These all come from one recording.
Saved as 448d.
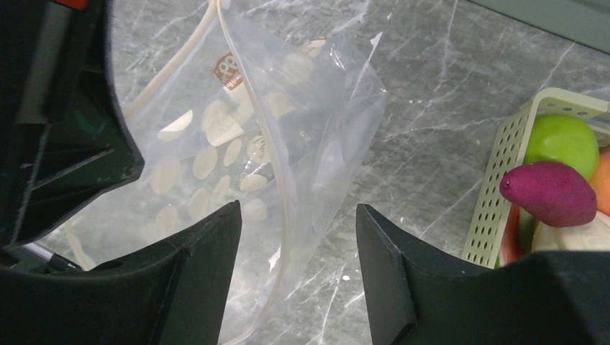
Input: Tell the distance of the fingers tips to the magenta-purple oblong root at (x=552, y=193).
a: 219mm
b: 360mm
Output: a
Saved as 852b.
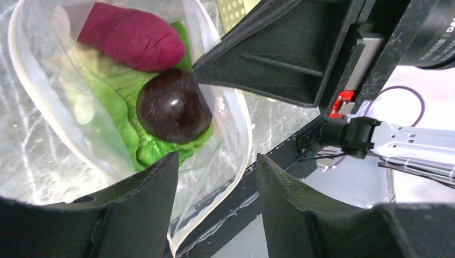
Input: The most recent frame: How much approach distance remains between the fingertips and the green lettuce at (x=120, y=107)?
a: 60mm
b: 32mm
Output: a
